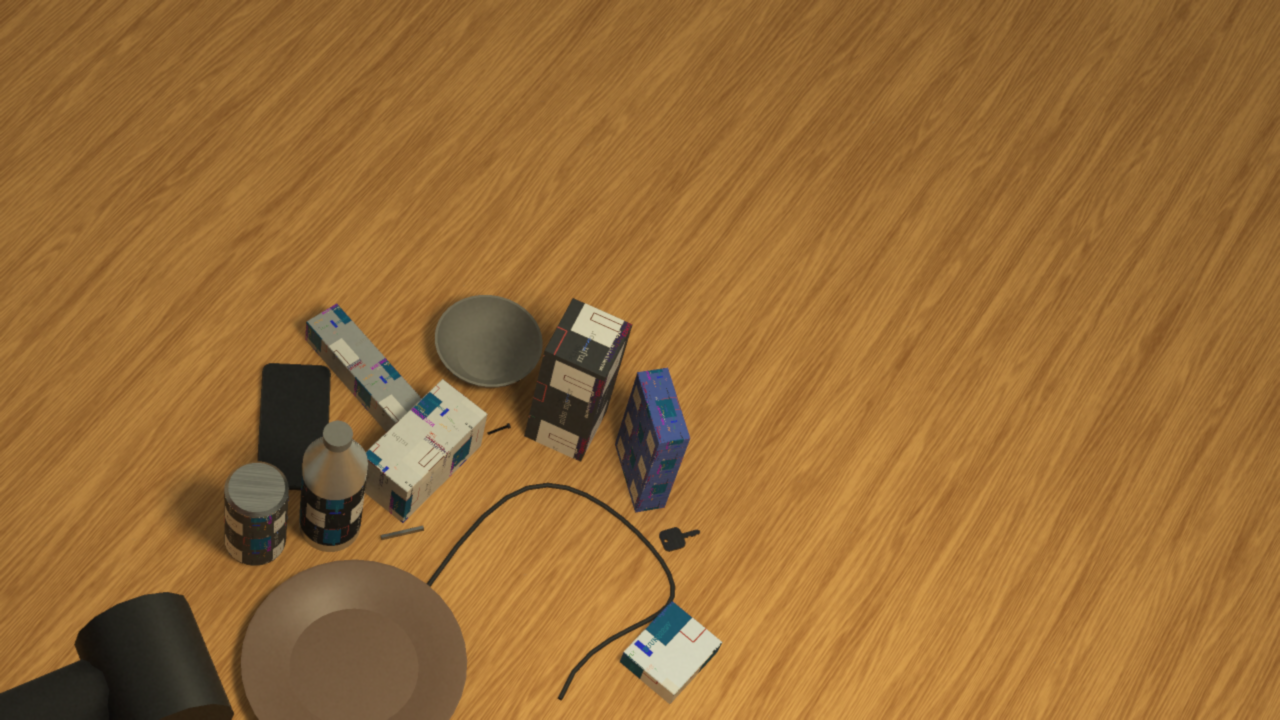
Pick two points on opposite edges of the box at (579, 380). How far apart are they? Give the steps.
Real size ≈ 8.4 cm
Opposite edges: (540, 368), (612, 390)
Size in pixels = √((612 − 540)² + (390 − 368)²) = 75 px
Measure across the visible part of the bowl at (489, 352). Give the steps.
Real size ≈ 11.0 cm
Opposite edges: (489, 295), (489, 387)
Size in pixels = 387 − 295 = 92 px
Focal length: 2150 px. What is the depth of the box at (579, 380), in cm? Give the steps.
Distance from the camera = focal length × real size ÷ size in pixels = 2150 × 8.4 ÷ 75 = 240.8 cm
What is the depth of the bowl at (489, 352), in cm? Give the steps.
Distance from the camera = focal length × real size ÷ size in pixels = 2150 × 11.0 ÷ 92 = 257.1 cm
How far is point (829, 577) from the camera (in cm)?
242.0
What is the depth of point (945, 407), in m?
2.566
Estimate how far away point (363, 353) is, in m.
2.426
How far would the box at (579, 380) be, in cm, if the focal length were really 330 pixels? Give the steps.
Distance from the camera = focal length × real size ÷ size in pixels = 330 × 8.4 ÷ 75 = 37.0 cm
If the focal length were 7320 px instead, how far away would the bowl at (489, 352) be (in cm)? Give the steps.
Distance from the camera = focal length × real size ÷ size in pixels = 7320 × 11.0 ÷ 92 = 875.2 cm
